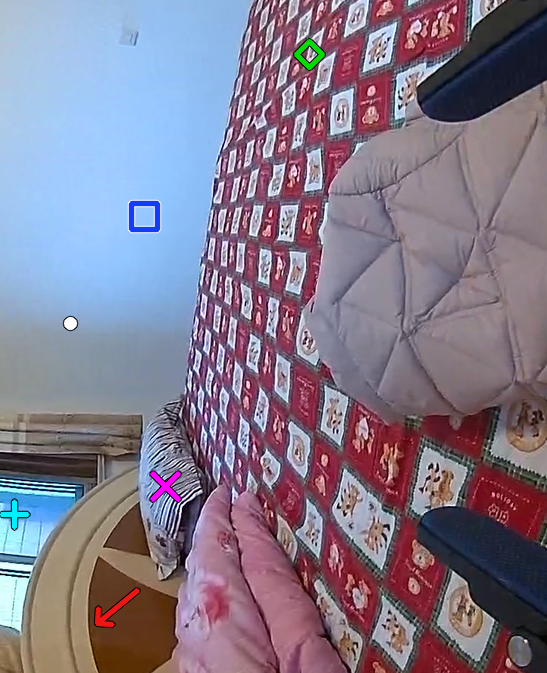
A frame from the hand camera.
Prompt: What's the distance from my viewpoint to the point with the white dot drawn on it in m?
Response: 2.26

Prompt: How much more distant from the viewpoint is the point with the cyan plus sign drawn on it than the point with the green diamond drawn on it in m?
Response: 0.79

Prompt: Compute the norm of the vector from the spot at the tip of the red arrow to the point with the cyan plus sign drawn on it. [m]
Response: 0.87

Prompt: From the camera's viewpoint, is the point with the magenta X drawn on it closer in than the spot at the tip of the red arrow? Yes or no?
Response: No

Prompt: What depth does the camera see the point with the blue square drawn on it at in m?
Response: 2.28

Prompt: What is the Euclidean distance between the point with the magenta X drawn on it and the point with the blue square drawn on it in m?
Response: 1.49

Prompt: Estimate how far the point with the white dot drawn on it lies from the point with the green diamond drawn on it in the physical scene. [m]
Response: 1.88

